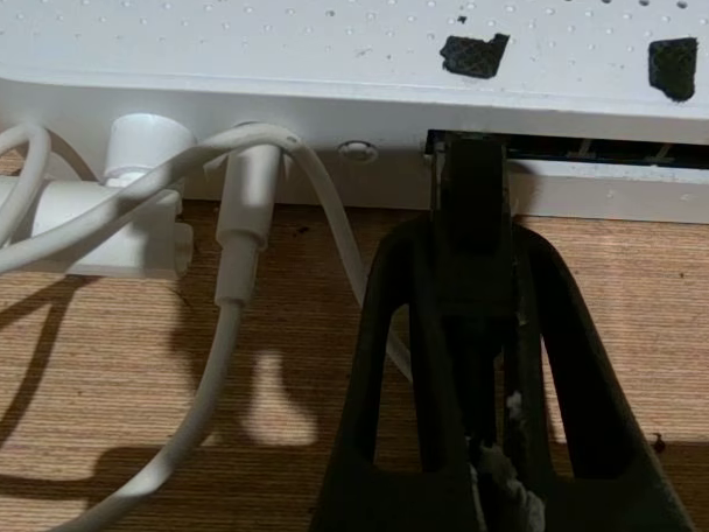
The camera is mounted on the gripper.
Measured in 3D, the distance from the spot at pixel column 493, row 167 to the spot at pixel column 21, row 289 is 86 millimetres.
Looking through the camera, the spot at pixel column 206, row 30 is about 116 millimetres away.
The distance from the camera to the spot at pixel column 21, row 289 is 137 millimetres.
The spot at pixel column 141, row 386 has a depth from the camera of 129 millimetres.
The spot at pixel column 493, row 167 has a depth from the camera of 113 millimetres.
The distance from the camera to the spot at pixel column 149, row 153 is 117 millimetres.
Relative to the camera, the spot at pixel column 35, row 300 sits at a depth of 136 millimetres.
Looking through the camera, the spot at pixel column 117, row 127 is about 120 millimetres away.
